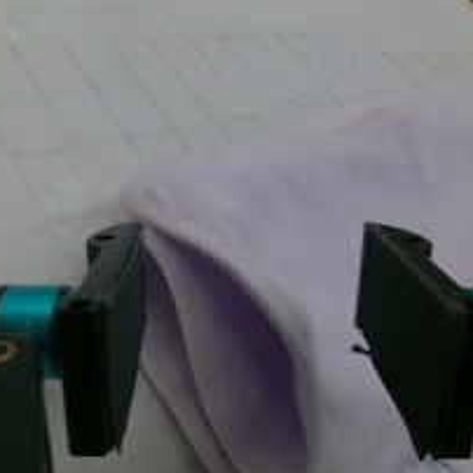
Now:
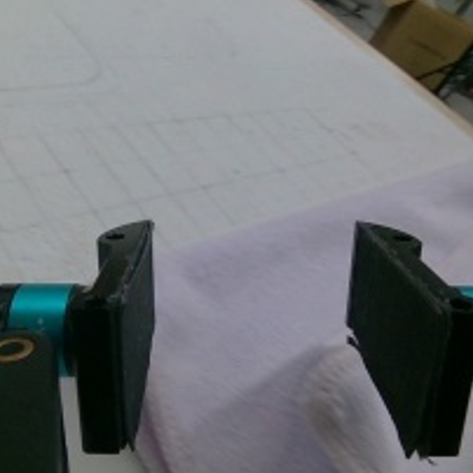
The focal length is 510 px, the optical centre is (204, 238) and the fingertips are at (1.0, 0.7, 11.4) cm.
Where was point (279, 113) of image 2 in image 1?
[338, 36]
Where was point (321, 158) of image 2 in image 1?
[383, 90]
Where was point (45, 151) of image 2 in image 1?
[71, 64]
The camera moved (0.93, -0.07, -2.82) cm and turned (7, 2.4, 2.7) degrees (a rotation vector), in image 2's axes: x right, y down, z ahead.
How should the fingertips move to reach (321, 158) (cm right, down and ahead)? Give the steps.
Same point in image 1: (383, 90)
Lens distortion: small
Corrected for the turn = (383, 90) rotated by (-7, -2.4, -2.7) degrees = (349, 150)
Parallax in x = 349 - 321 = 28 px
Pixels from centre = 349 - 204 = 145 px
Depth = (focal length · move right - pixels from centre · move ahead) / parallax = (510 · 0.93 - 145 · (-2.82)) / 28 = (474.3 - (-408.9)) / 28 = 883.2 / 28 = 31.5 cm
Right of the camera = (x - centre x) · depth / focal length = (321 - 204) · 31.5 / 510 = 7.2 cm
Down from the camera = (y - centre y) · depth / focal length = (158 - 238) · 31.5 / 510 = -4.9 cm
Offset = (right, down, depth) - fingertips = (7.2, -4.9, 31.5) - (1.0, 0.7, 11.4) = (6.2, -5.6, 20.1) cm
Between the fingers? no
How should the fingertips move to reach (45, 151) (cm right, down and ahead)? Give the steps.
Same point in image 1: (71, 64)
Lens distortion: small
Corrected for the turn = (71, 64) rotated by (-7, -2.4, -2.7) degrees = (46, 136)
Parallax in y = 136 - 151 = -15 px
Pixels from centre = 136 - 238 = -102 px
Depth = (focal length · move down - pixels from centre · move ahead) / parallax = (510 · (-0.07) - (-102) · (-2.82)) / (-15) = (-35.7 - 287.64) / (-15) = -323.34 / (-15) = 21.6 cm
Right of the camera = (x - centre x) · depth / focal length = (45 - 204) · 21.6 / 510 = -6.7 cm
Down from the camera = (y - centre y) · depth / focal length = (151 - 238) · 21.6 / 510 = -3.7 cm
Offset = (right, down, depth) - fingertips = (-6.7, -3.7, 21.6) - (1.0, 0.7, 11.4) = (-7.7, -4.4, 10.2) cm
Between the fingers? no
